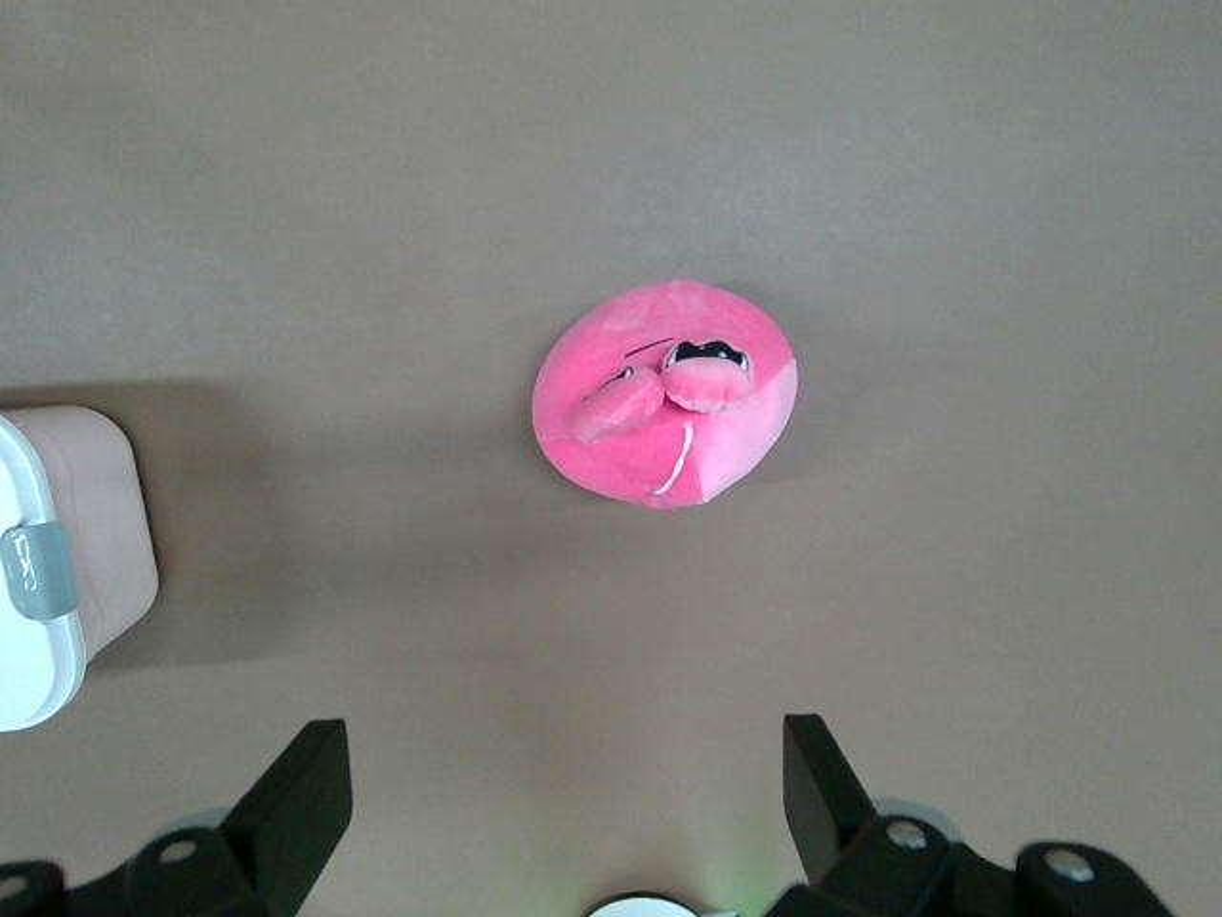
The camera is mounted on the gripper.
The plush is fixed in place; which horizontal direction should the lid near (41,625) be shifted to reach it?
right
Would the plush be too wide to fit between fingers spread 10 cm apart?
yes
For moving the plush to the lid, state the direction in the image: up or down.
down
